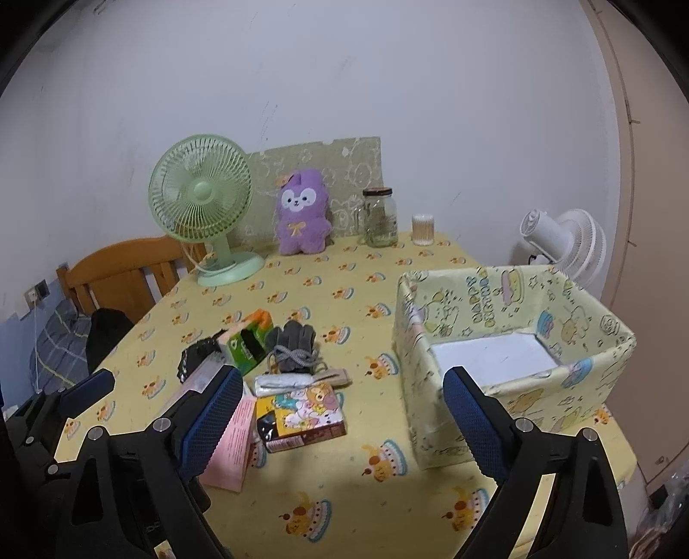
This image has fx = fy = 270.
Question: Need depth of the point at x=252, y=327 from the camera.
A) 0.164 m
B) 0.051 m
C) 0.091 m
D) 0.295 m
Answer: D) 0.295 m

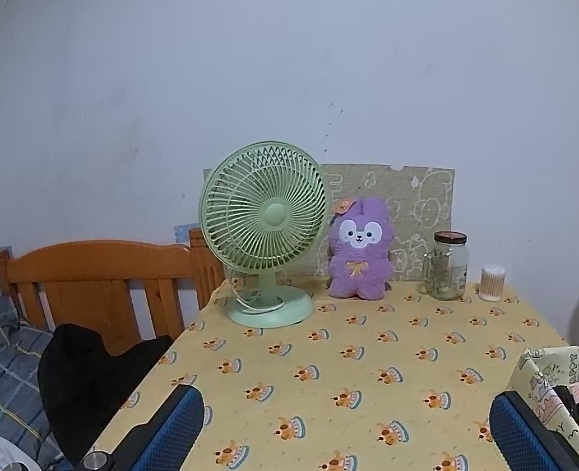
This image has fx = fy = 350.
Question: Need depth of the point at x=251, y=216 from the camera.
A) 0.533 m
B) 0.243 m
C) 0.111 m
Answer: A) 0.533 m

